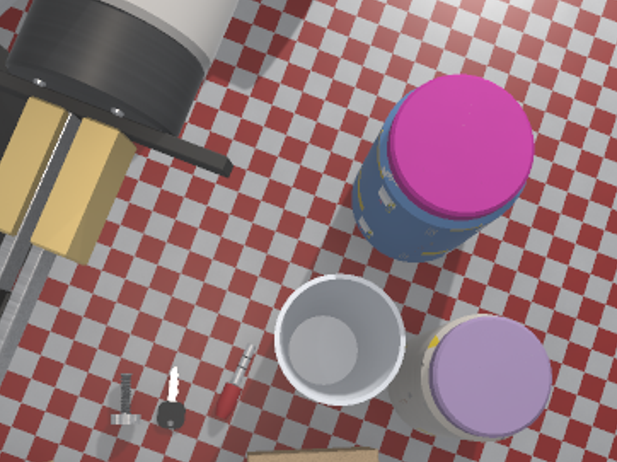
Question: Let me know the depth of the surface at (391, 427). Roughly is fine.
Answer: The depth is 64 cm.

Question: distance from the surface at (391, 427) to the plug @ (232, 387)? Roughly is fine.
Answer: Around 11 cm.

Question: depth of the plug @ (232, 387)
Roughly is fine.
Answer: About 63 cm.

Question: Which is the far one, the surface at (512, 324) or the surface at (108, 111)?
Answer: It would be the surface at (512, 324).

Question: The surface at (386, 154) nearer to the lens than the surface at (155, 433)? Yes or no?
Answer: yes

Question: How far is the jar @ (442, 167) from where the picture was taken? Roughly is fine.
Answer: The depth is 52 cm.

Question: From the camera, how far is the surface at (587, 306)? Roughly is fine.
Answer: Depth: 67 cm.

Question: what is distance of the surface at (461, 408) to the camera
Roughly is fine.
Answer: Estimated at 51 cm.

